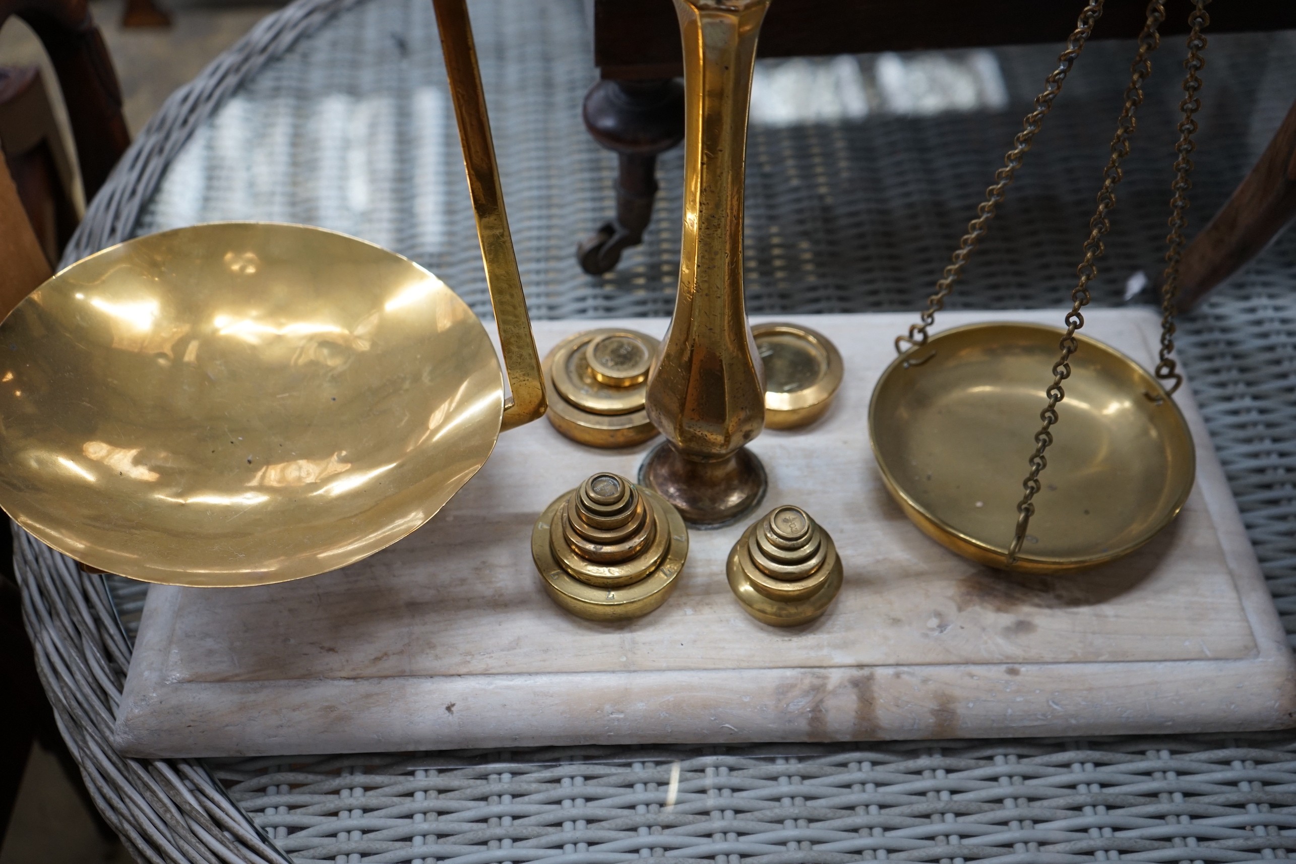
How wide must the gripper open to fit around the stacked brass weight set at column 609, row 549?
A: 8.4cm B: 16.0cm
=> A
How far apart are the stacked brass weight set at column 609, row 549 and the brass column base at column 705, row 485 in real space, point to point?
A: 4.6cm B: 6.5cm C: 9.1cm
=> C
Give the depth of the stacked brass weight set at column 609, row 549 relative to the camera.
A: 9.9cm B: 91.7cm C: 20.8cm D: 43.6cm
=> B
Actual length of the brass column base at column 705, row 485, please.
A: 3.3cm B: 7.3cm
=> B
